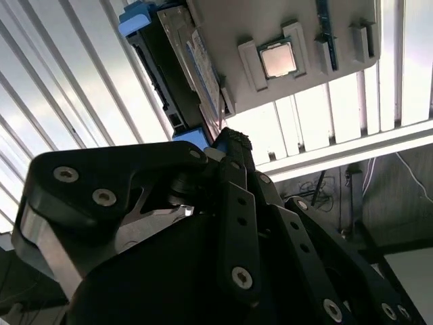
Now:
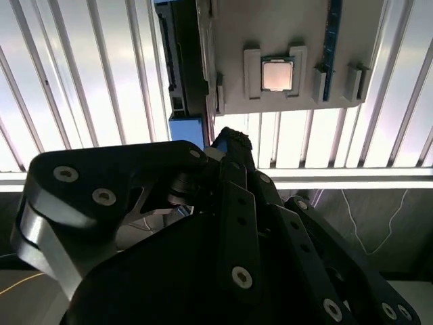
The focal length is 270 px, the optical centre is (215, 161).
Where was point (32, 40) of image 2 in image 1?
[53, 97]
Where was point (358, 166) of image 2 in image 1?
[396, 127]
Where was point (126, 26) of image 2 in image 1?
[126, 61]
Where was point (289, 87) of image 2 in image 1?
[294, 68]
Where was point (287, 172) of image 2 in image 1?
[317, 153]
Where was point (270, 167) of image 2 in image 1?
[300, 152]
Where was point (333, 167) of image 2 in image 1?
[367, 135]
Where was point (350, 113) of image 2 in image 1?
[369, 74]
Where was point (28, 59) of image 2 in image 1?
[53, 115]
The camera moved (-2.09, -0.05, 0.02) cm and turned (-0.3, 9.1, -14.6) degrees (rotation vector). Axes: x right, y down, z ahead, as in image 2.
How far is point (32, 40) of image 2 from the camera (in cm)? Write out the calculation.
Match in image 1: (53, 97)
Lens distortion: small
Corrected for the turn = (53, 97) rotated by (0.3, -9.1, 14.6) degrees = (13, 39)
Shift in x = 13 - 32 = -19 px
Pixels from centre = 13 - 215 = -202 px
Depth = (focal length · move right - pixels from centre · move ahead) / shift = (270 · (-2.09) - (-202) · 0.02) / (-19) = (-564.3 - (-4.04)) / (-19) = -560.26 / (-19) = 29.5 cm
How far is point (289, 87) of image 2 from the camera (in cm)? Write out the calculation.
Match in image 1: (294, 68)
Lens distortion: small
Corrected for the turn = (294, 68) rotated by (0.3, -9.1, 14.6) degrees = (270, 87)
Shift in x = 270 - 289 = -19 px
Pixels from centre = 270 - 215 = 55 px
Depth = (focal length · move right - pixels from centre · move ahead) / shift = (270 · (-2.09) - 55 · 0.02) / (-19) = (-564.3 - 1.1) / (-19) = -565.4 / (-19) = 29.8 cm
